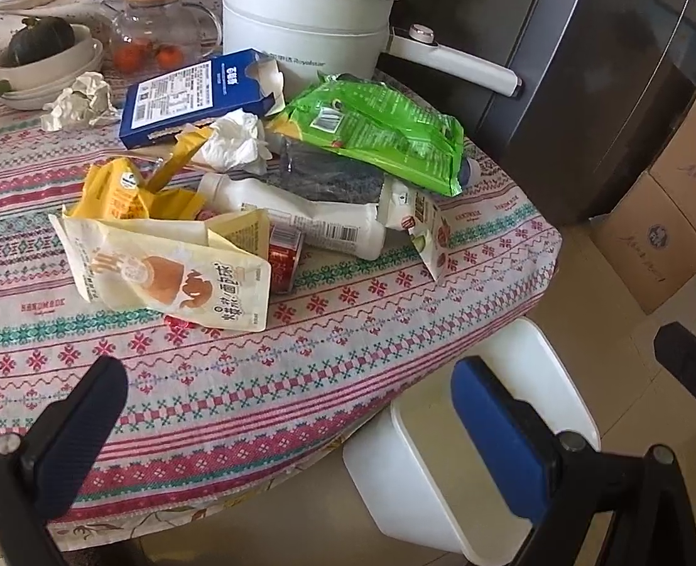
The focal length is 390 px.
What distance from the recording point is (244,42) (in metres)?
0.383

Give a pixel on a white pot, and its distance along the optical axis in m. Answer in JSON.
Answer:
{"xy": [305, 13], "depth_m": 0.339}

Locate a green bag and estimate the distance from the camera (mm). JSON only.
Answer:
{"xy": [374, 136], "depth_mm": 349}

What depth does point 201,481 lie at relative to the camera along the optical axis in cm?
22.5

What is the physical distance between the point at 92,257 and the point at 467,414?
0.758ft

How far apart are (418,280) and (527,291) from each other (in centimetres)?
12.7

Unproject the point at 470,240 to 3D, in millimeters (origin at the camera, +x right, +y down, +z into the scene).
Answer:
(131, -43, 394)

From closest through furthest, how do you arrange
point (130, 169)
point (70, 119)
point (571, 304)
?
point (130, 169)
point (70, 119)
point (571, 304)

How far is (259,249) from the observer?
0.243m

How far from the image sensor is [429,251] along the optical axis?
0.331 metres

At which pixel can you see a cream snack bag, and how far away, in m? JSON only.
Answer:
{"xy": [173, 274], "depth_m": 0.228}

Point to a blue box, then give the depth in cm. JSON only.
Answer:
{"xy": [198, 98], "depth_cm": 34.2}

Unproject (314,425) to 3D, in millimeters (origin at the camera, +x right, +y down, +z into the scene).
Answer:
(-21, 100, 257)

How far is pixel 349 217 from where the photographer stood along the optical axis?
0.308 metres

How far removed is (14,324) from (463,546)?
1.357 feet

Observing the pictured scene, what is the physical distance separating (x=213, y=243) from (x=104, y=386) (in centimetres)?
13.4

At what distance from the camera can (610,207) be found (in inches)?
42.44

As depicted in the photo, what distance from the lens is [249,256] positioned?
20.4cm

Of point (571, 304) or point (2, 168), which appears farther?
point (571, 304)

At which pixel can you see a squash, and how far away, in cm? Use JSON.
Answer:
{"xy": [42, 39], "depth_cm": 29.9}

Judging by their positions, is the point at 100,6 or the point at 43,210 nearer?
the point at 43,210

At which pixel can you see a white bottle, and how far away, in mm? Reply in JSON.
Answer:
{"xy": [305, 221], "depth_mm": 301}

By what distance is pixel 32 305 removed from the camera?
0.230 m
